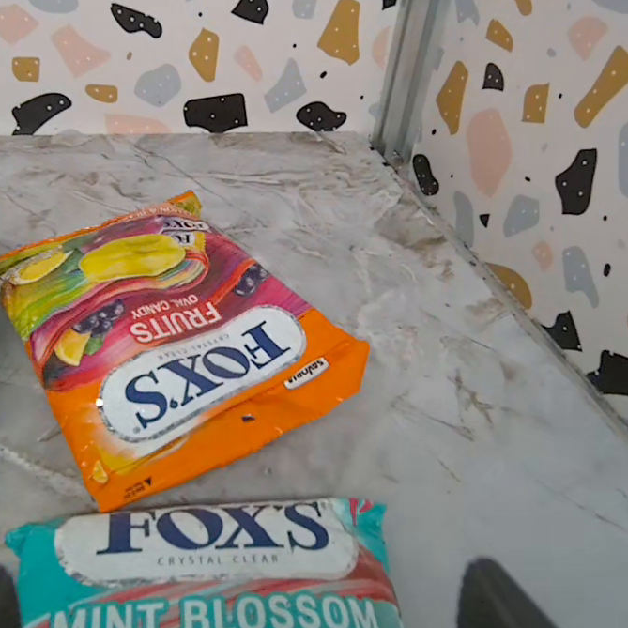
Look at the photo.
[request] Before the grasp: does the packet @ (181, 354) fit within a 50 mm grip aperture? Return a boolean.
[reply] False
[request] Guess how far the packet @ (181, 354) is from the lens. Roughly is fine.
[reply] Approx. 271 mm
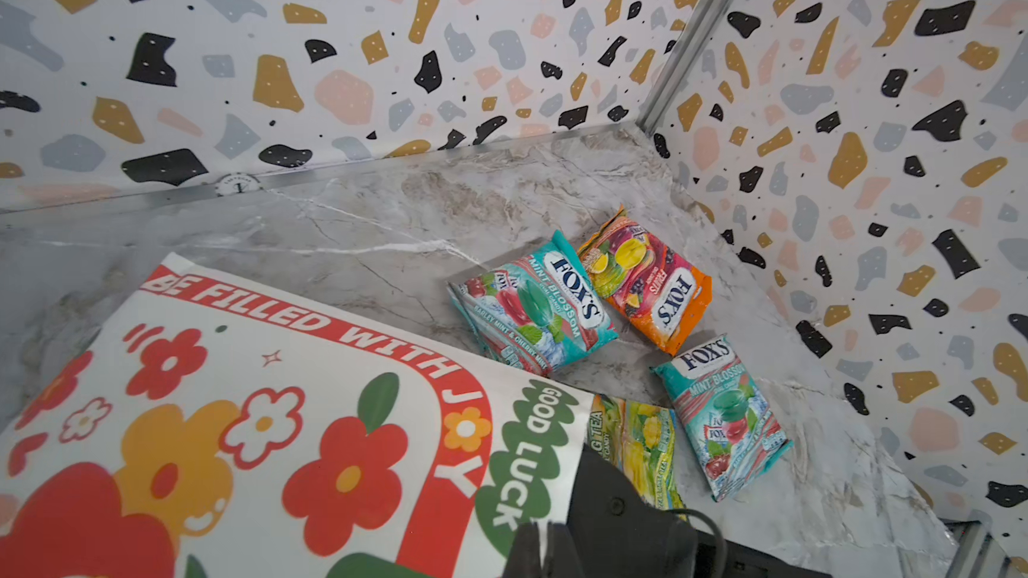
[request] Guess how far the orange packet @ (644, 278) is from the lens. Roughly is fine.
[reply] Approx. 476 mm
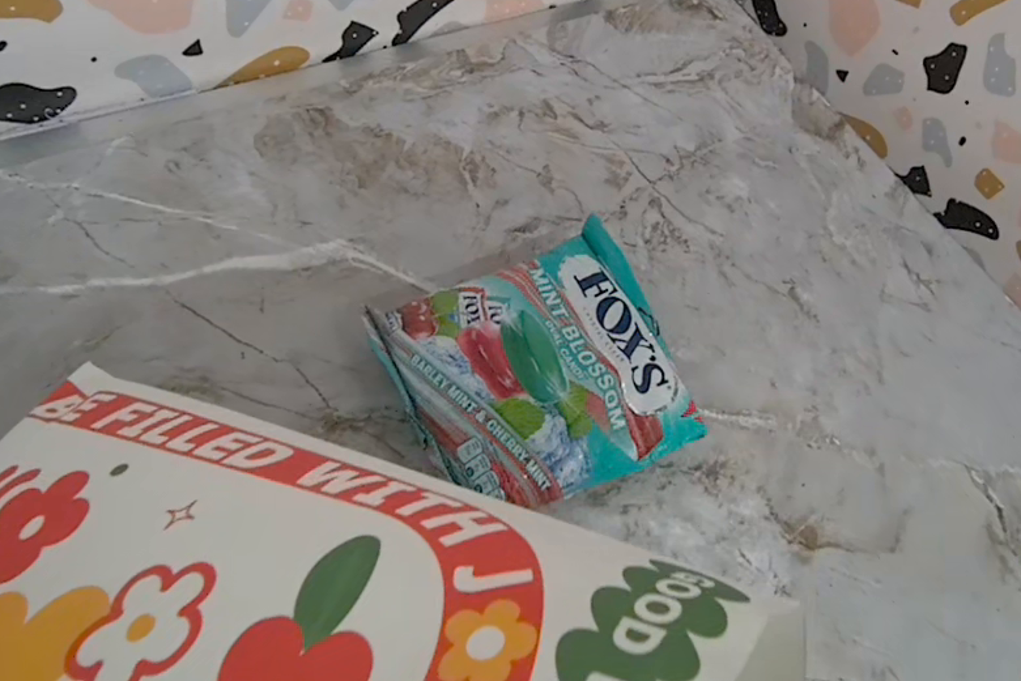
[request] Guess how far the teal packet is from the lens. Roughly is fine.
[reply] Approx. 443 mm
